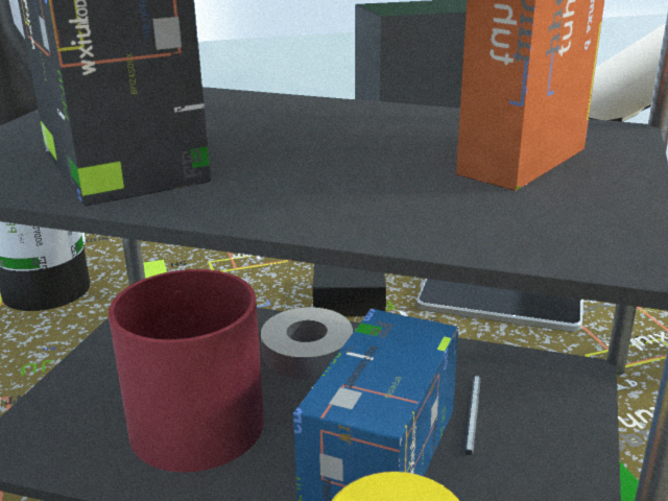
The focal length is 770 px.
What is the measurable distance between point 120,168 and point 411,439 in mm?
215

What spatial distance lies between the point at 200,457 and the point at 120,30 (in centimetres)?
26.3

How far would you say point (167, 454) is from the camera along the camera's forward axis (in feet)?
1.600

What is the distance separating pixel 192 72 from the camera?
0.390m

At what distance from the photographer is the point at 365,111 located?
21.12 inches

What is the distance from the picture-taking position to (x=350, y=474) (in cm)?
43.5

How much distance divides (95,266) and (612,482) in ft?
1.683

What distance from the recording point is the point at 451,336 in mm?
497

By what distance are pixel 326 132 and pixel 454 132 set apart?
0.083 m

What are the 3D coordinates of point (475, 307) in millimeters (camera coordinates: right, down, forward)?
(123, 50, 667)

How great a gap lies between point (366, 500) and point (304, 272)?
1.338 feet

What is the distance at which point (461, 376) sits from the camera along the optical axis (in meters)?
0.577

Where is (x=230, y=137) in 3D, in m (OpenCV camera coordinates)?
(-0.065, -0.071, 0.487)

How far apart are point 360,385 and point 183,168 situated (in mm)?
160

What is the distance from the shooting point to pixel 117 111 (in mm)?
379

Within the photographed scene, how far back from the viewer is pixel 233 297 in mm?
525

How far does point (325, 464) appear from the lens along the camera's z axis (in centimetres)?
43.9

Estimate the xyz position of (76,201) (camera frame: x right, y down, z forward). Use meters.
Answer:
(-0.129, -0.024, 0.396)

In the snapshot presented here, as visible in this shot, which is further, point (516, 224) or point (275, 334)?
point (275, 334)
